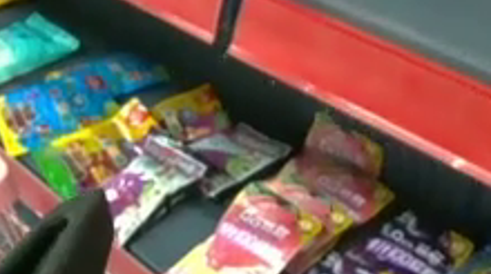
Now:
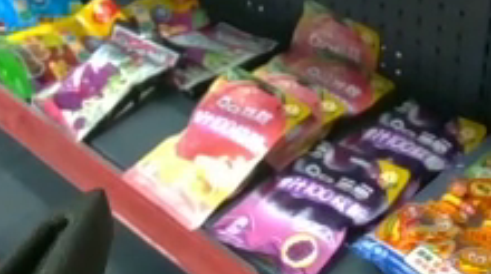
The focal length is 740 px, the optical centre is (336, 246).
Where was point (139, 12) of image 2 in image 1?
[168, 115]
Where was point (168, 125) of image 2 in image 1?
[197, 230]
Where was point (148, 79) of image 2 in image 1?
[179, 189]
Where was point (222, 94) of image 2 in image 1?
[244, 207]
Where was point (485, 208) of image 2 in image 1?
out of view
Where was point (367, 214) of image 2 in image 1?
out of view
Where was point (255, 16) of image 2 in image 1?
[271, 118]
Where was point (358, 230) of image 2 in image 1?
out of view
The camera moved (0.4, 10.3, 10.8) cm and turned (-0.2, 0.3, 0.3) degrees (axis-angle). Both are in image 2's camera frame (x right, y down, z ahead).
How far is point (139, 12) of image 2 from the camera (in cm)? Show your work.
Same point in image 1: (168, 115)
Lens distortion: small
Corrected for the turn = (168, 115) rotated by (0.2, -0.3, -0.3) degrees = (163, 113)
Disparity in y = 113 - 12 = 101 px
Pixels from centre = 113 - 246 = -133 px
Depth = (focal length * move down - pixels from centre * move ahead) / disparity = (740 * 10.3 - (-133) * 10.8) / 101 = (7622 - (-1436.4)) / 101 = 9058.4 / 101 = 89.7 cm
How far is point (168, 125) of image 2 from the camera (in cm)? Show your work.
Same point in image 1: (197, 230)
Lens distortion: small
Corrected for the turn = (197, 230) rotated by (0.2, -0.3, -0.3) degrees = (193, 228)
Disparity in y = 228 - 125 = 103 px
Pixels from centre = 228 - 246 = -18 px
Depth = (focal length * move down - pixels from centre * move ahead) / disparity = (740 * 10.3 - (-18) * 10.8) / 103 = (7622 - (-194.4)) / 103 = 7816.4 / 103 = 75.9 cm
